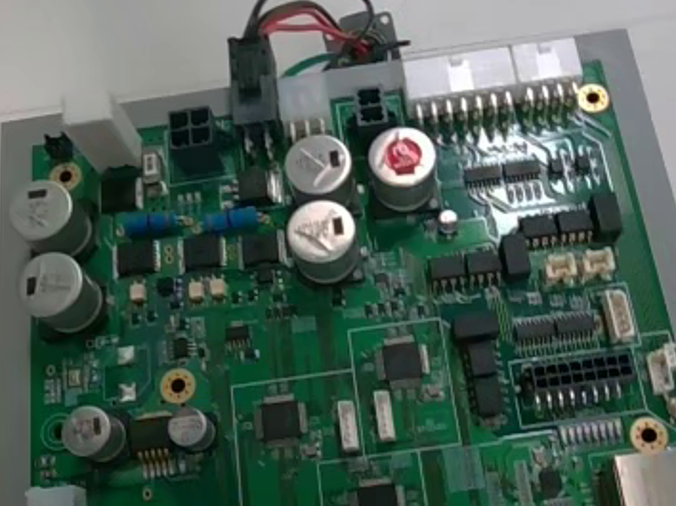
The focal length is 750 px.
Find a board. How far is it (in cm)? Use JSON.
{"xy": [524, 443], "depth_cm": 18.9}
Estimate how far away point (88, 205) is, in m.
0.21
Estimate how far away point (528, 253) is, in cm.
20.2
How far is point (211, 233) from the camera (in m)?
0.21
